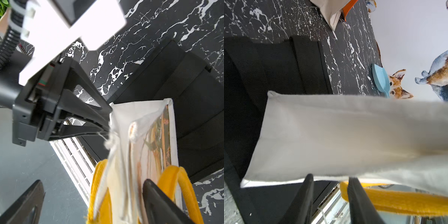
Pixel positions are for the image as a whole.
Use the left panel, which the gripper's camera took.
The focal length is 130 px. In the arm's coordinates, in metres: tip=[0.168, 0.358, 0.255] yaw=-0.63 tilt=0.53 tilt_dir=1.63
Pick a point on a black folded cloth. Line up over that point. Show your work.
Black folded cloth: pixel (201, 121)
Spot straight below the gripper: (127, 130)
Gap right in the picture ≈ 0.149 m
Gap up in the picture ≈ 0.030 m
Picture right, in the arm's axes = (cos(yaw), sin(yaw)) = (cos(-0.63), sin(-0.63)) = (0.808, -0.589)
Picture up, in the arm's axes = (-sin(yaw), cos(yaw)) = (0.589, 0.808)
Move = gap right × picture right + gap up × picture up = 0.149 × (0.808, -0.589) + 0.030 × (0.589, 0.808) = (0.138, -0.064) m
Goal = tip + move = (0.168, 0.358) + (0.138, -0.064) = (0.306, 0.294) m
Length of the move = √(0.138² + (-0.064)²) = 0.152 m
Lined up before the move (within 0.02 m)? 0.152 ≥ 0.02, so no
